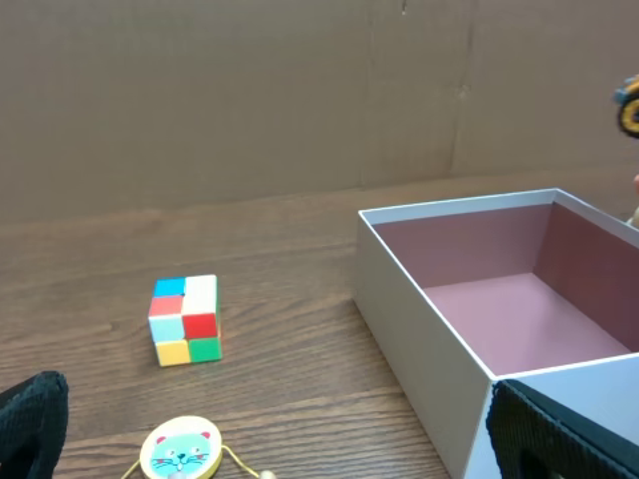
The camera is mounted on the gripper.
Estimate depth: the point at [321, 198]. Report lengths in millimetres. -> 613
Camera-to-point at [301, 381] range in millimetres? -> 322
How far back from the lens is the point at [356, 135] in millimetres? -> 609
